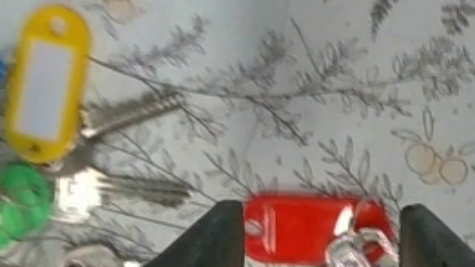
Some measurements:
width across the yellow tag at (53, 51) ... 2.3 cm
the red-tagged key camera depth ... 21.9 cm
est. length of the yellow tag at (53, 51) ... 4.9 cm
